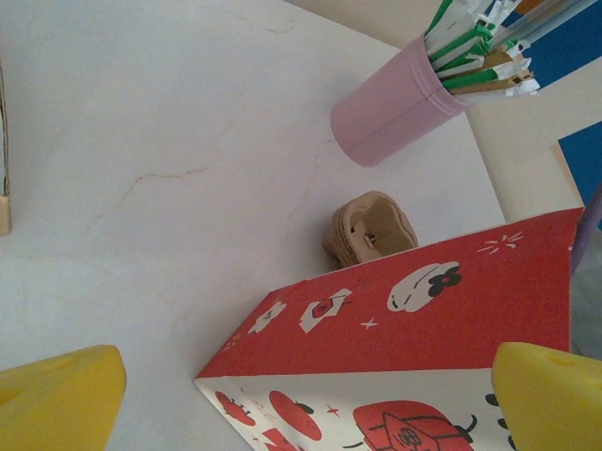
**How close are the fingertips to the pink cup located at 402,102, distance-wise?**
39.3 centimetres from the fingertips.

